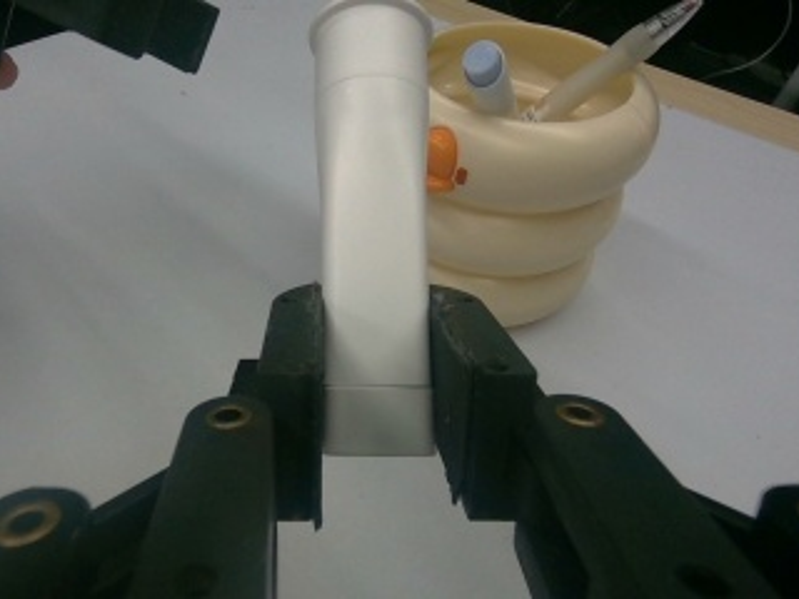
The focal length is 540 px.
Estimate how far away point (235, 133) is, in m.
0.35
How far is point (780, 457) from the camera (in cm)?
19.8
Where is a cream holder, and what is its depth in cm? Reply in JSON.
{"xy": [528, 180], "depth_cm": 17.3}
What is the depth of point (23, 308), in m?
0.25
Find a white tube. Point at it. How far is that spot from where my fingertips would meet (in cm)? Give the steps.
Where the fingertips would meet: at (368, 339), depth ≈ 11.2 cm
White tube: at (368, 31), depth ≈ 9.3 cm
Ahead = object depth - fingertip depth = 9.3 - 11.2 = -1.9 cm
Right of the fingertips ≈ -0.2 cm
Down from the fingertips ≈ -5.5 cm
Distance = sqrt(ahead^2 + right^2 + down^2) = sqrt((-1.9)^2 + (-0.2)^2 + (-5.5)^2) = 5.8 cm
